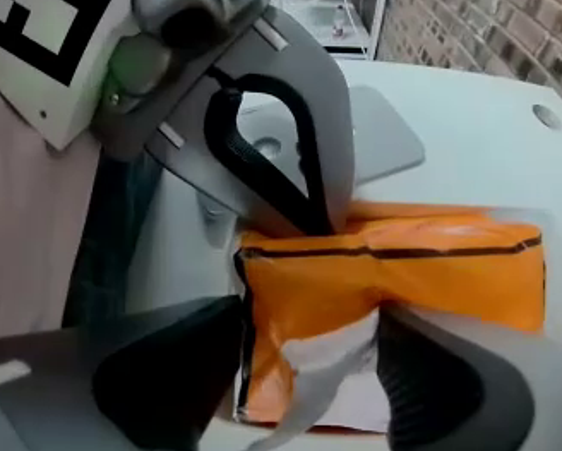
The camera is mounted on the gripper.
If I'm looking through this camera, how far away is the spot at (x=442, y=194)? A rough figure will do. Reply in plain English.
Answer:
About 21 centimeters.
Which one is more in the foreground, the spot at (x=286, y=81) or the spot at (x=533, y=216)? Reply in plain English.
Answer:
Going with the spot at (x=286, y=81).
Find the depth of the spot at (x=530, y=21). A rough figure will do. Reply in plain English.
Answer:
Roughly 27 centimeters.
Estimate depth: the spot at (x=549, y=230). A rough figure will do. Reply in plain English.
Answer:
18 centimeters from the camera.
